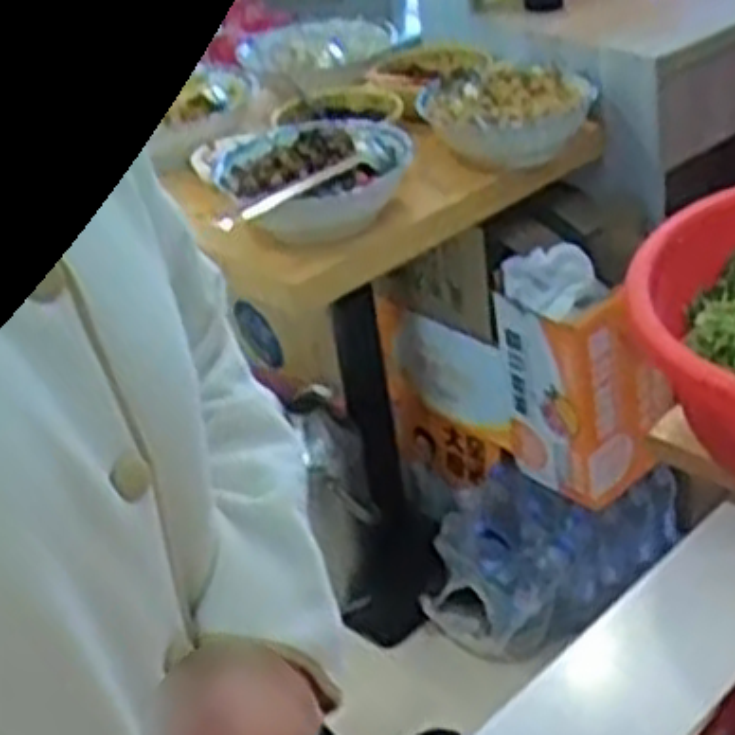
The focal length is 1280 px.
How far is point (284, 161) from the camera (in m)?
1.381
